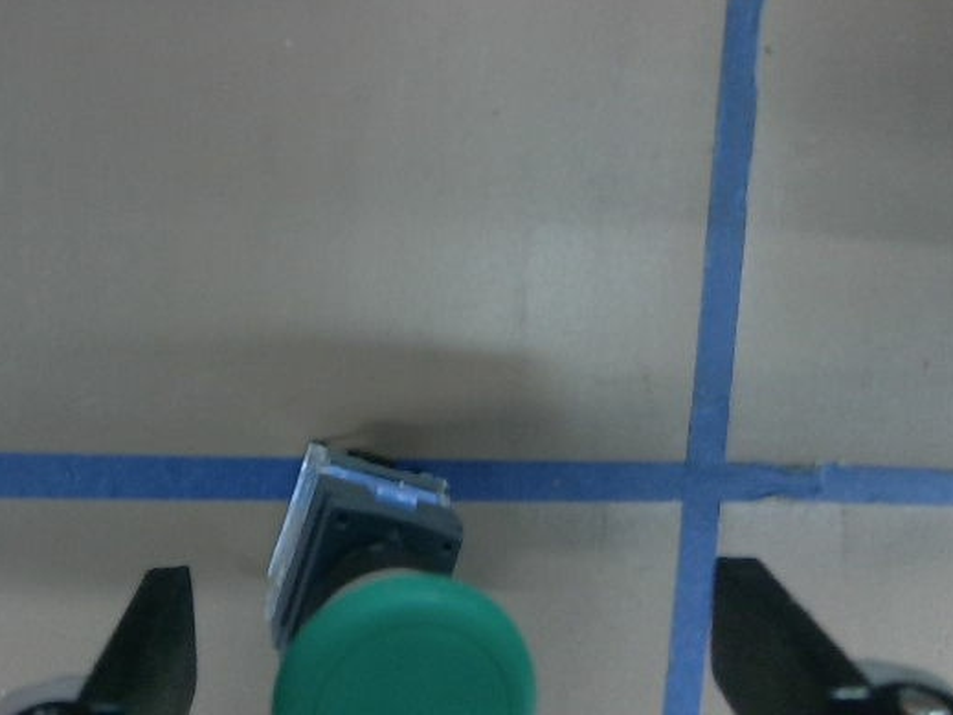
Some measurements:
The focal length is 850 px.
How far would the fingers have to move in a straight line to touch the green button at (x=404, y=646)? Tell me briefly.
The gap between the jaw tips and the green button at (x=404, y=646) is about 2.3 cm.
